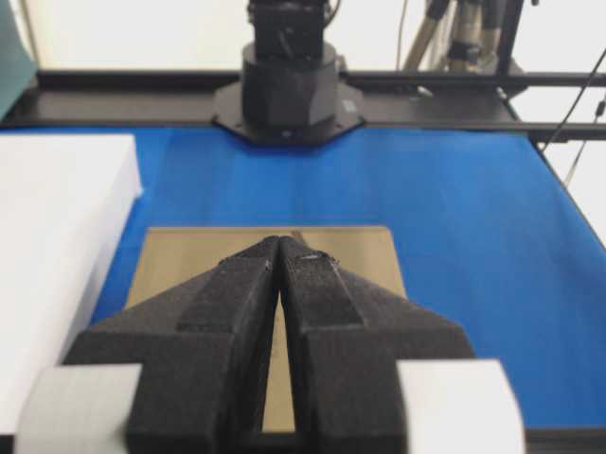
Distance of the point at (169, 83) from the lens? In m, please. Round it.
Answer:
Around 0.70 metres.
